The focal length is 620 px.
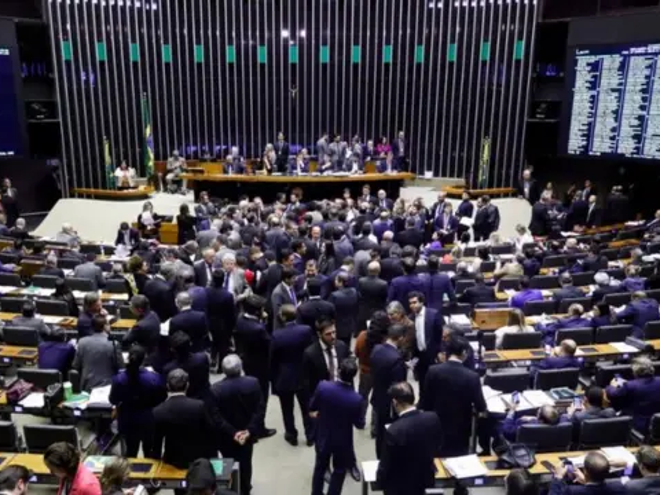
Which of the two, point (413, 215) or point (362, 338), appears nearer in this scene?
point (362, 338)

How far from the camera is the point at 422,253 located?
10373 millimetres

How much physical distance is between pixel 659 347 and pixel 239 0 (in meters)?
15.0

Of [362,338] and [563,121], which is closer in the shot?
[362,338]

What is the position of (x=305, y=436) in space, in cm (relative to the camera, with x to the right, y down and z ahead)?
(-23, 181, 596)

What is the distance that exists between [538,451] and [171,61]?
624 inches

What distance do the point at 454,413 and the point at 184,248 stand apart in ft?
15.6

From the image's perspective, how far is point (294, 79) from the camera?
60.8 feet

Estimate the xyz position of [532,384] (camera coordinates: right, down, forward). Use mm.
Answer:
(1852, 1252, 5809)

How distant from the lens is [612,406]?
212 inches

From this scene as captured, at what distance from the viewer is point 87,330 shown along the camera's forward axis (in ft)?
18.8

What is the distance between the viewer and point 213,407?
4.35m

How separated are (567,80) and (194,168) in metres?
9.31

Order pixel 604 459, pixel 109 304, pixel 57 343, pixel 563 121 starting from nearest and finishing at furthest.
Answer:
pixel 604 459, pixel 57 343, pixel 109 304, pixel 563 121

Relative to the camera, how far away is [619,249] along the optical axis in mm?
10626

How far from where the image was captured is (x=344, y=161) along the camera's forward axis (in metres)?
16.4

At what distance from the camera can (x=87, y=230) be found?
568 inches

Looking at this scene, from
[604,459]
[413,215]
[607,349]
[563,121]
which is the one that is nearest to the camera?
[604,459]

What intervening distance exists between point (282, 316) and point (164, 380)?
1.10m

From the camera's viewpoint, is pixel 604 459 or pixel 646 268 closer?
pixel 604 459

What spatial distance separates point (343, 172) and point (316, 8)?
544 centimetres

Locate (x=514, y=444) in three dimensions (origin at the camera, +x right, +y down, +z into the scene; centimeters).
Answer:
(134, 143, 460)

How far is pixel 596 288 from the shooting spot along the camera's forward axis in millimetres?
8369
